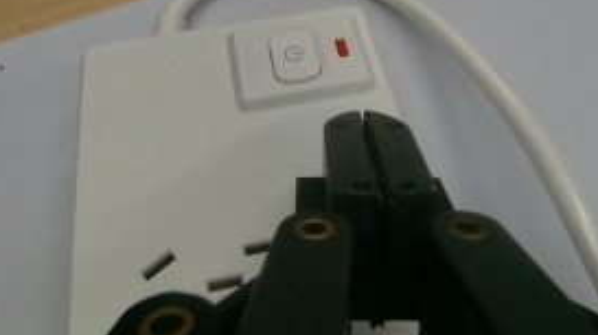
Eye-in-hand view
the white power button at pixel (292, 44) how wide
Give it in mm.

about 12 millimeters

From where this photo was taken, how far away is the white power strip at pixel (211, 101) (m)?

about 0.131 meters

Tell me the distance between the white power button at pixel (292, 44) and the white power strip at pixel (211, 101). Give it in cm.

about 2.8 centimeters

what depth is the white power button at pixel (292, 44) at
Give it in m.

about 0.138 meters

